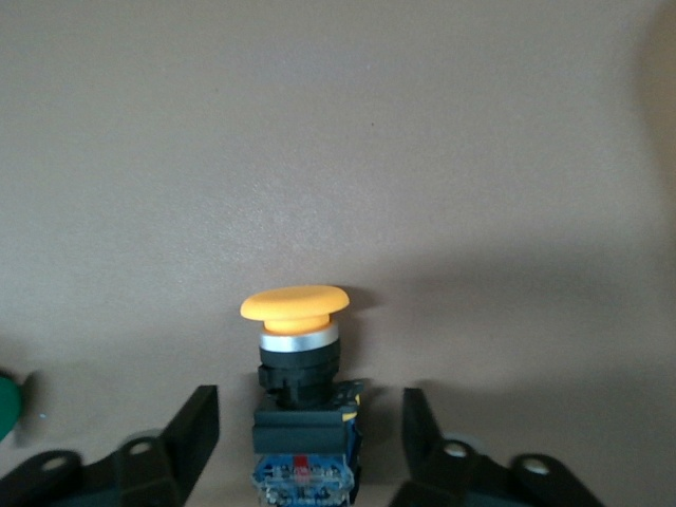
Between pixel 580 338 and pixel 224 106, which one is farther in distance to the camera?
pixel 224 106

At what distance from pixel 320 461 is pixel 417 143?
0.401 feet

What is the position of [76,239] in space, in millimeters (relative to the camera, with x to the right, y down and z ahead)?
(-122, -7, 187)

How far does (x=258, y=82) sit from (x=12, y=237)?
0.139 metres

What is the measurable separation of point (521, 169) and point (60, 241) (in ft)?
0.667

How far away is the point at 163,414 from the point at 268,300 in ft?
0.280

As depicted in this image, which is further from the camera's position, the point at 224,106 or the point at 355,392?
the point at 224,106

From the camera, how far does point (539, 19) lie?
0.500 ft

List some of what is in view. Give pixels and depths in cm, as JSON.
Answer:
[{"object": "yellow button", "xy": [300, 421], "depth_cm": 13.9}]

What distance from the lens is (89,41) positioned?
18.5 cm

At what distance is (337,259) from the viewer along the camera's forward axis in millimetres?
166

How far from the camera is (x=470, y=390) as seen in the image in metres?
0.158

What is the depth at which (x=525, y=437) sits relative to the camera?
155mm

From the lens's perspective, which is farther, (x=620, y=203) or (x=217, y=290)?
(x=217, y=290)

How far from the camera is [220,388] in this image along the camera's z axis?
17.6cm

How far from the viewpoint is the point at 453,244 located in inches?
6.25

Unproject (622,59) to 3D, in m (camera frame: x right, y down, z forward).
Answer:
(0.103, -0.071, 0.147)

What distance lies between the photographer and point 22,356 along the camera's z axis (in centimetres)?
19.3
